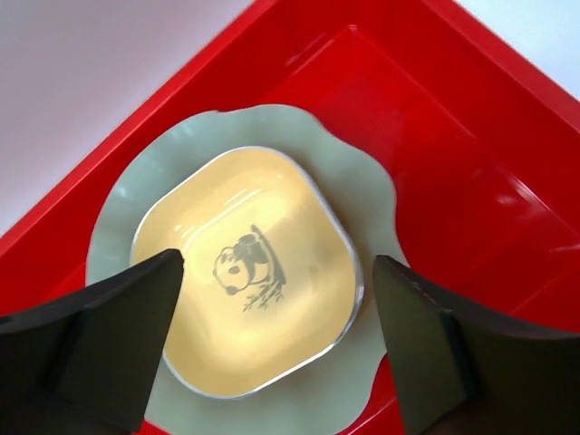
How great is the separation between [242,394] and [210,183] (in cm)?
14.2

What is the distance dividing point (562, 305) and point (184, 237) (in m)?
0.25

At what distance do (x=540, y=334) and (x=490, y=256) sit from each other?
214 mm

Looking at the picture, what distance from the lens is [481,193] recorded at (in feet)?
0.86

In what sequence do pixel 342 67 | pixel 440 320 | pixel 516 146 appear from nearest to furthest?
pixel 440 320, pixel 516 146, pixel 342 67

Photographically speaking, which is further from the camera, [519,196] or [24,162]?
[24,162]

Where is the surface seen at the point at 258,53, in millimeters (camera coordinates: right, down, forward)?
(-24, -129, 271)

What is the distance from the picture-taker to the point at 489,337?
0.06m

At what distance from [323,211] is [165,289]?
0.380ft

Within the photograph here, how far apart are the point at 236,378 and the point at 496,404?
7.62 inches

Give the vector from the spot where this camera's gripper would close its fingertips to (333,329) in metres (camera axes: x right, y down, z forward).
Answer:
(0.032, 0.048, 0.064)

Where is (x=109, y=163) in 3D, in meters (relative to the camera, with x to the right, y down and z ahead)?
(-0.133, -0.042, 0.260)

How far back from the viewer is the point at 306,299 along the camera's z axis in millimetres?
237

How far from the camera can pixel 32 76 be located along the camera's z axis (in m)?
0.37

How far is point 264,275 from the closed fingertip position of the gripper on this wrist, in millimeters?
114

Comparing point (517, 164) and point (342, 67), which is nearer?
point (517, 164)

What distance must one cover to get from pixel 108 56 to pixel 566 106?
0.38 m

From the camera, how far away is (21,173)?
0.35 meters

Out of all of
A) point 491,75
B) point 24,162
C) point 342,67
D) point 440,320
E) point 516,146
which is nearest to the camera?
point 440,320

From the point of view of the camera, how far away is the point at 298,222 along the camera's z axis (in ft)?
0.79

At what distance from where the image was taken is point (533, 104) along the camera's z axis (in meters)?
0.20

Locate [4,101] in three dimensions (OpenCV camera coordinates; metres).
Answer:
(-0.301, -0.125, 0.371)

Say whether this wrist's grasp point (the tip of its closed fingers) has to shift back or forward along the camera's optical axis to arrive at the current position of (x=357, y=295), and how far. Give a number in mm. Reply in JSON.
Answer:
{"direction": "forward", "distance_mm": 58}

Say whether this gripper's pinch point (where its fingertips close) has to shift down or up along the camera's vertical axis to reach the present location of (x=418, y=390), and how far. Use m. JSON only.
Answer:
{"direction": "down", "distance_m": 0.030}

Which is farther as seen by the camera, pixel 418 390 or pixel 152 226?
pixel 152 226

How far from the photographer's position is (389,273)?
127 millimetres

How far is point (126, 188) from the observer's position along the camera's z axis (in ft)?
0.85
